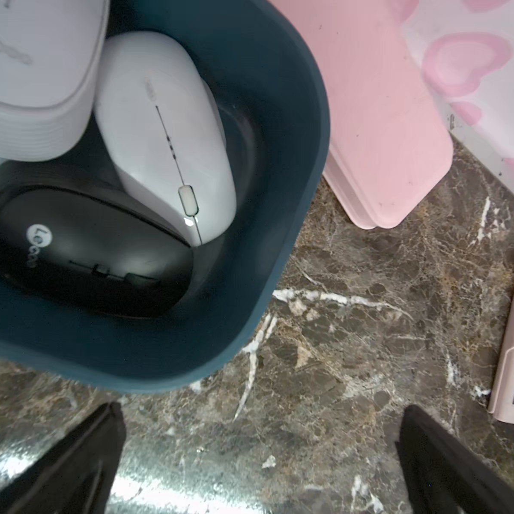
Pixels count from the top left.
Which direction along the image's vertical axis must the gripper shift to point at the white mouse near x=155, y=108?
Up.
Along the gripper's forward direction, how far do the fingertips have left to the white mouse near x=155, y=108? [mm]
101 mm.
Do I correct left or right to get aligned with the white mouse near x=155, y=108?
Left.
